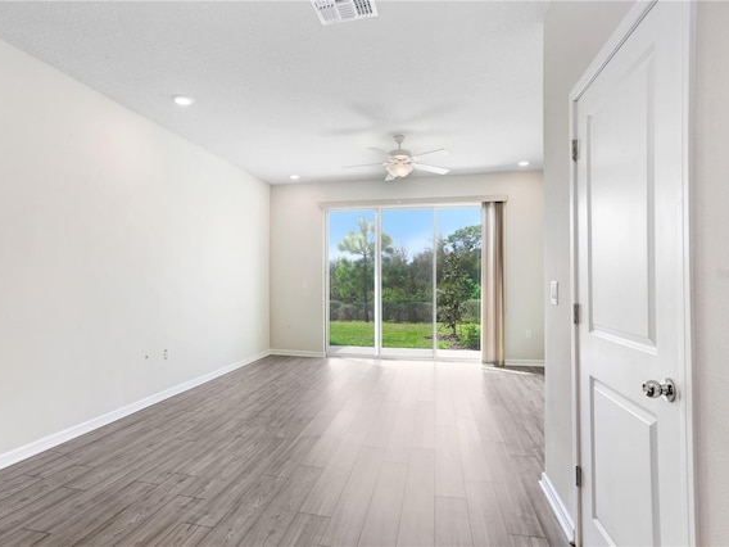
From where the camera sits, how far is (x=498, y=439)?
3006 mm

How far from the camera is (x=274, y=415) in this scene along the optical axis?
348 cm

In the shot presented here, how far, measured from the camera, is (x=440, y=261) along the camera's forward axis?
5.94 metres

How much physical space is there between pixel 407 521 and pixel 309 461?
879mm

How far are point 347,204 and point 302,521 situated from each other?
4790mm

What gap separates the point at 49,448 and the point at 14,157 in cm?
212

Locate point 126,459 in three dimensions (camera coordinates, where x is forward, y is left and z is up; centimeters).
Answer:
(259, 169, -131)

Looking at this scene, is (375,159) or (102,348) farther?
(375,159)

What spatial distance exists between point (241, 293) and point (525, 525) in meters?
4.55

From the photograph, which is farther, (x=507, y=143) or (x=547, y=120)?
(x=507, y=143)

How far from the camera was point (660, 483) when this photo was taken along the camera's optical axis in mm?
1156

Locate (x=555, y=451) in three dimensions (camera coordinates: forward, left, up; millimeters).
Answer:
(2111, -1052, -985)

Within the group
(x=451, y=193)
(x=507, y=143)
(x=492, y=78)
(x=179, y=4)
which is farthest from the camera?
(x=451, y=193)

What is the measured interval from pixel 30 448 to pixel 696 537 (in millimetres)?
3659

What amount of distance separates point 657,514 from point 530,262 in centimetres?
484

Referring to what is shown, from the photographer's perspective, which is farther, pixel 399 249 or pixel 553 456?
pixel 399 249

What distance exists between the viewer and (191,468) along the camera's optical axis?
2.48 meters

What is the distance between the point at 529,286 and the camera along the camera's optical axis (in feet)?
18.6

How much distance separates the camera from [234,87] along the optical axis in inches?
123

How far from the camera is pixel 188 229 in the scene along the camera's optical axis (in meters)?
4.33

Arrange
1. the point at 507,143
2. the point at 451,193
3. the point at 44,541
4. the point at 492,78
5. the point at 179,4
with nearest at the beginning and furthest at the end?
the point at 44,541 < the point at 179,4 < the point at 492,78 < the point at 507,143 < the point at 451,193

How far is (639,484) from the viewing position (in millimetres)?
1273

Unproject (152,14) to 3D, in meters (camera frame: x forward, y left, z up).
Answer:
(2.22, 1.29, 1.56)
